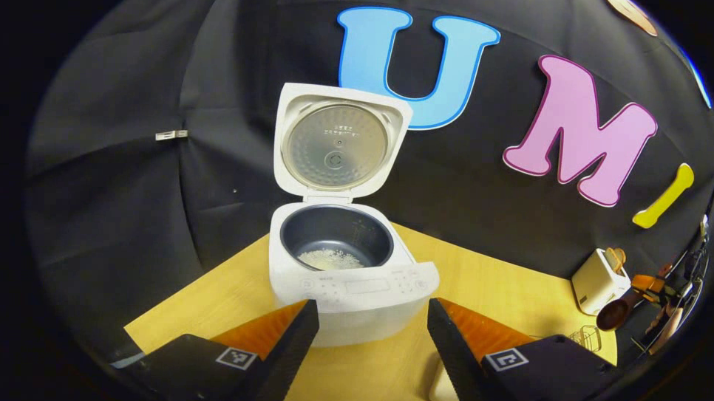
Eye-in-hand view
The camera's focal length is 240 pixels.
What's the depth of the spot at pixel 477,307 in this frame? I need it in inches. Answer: Looks like 17.9 in.
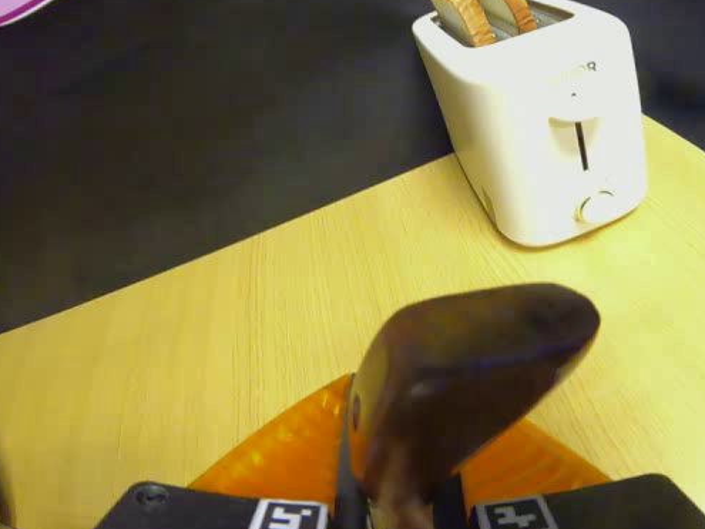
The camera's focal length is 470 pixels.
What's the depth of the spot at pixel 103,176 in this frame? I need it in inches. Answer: Looks like 15.0 in.
